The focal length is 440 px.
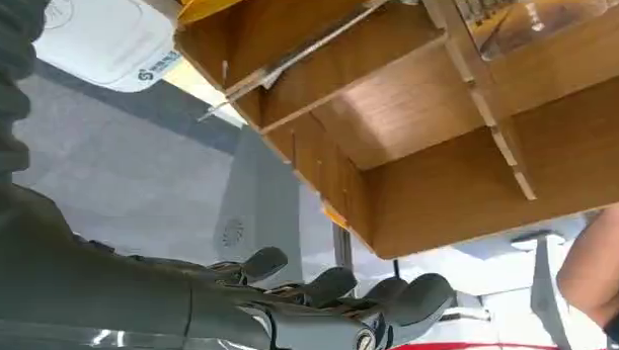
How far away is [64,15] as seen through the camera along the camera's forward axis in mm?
219

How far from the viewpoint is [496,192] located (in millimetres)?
226

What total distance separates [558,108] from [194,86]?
0.235 meters

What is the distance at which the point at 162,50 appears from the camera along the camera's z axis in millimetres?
247

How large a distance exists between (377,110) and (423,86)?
3.0 centimetres

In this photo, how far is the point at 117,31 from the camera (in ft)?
0.760

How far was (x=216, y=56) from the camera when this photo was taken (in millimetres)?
204

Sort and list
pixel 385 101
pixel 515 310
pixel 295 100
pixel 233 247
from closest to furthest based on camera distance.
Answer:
pixel 295 100, pixel 385 101, pixel 233 247, pixel 515 310

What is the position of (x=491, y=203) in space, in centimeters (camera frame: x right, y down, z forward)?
(9.5, 1.5, 22.5)

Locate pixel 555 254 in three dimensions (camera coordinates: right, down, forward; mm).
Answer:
(1850, 598, 3214)

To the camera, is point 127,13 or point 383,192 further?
point 383,192

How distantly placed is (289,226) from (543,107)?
3.797 ft

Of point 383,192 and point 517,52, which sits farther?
point 383,192

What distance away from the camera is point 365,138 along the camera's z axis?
265mm

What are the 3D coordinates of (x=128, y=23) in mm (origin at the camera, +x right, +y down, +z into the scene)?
(-93, -78, 229)

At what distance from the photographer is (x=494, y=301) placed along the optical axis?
17.292 ft

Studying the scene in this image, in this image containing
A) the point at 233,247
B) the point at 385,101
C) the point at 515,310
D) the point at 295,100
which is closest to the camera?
the point at 295,100

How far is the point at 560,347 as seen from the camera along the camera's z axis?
2.862 metres

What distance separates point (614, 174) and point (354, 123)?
0.132 metres

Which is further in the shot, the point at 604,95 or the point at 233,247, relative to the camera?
the point at 233,247

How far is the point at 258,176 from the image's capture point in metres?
1.315

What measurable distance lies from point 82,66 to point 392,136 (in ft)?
0.592

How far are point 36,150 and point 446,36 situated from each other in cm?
192.7
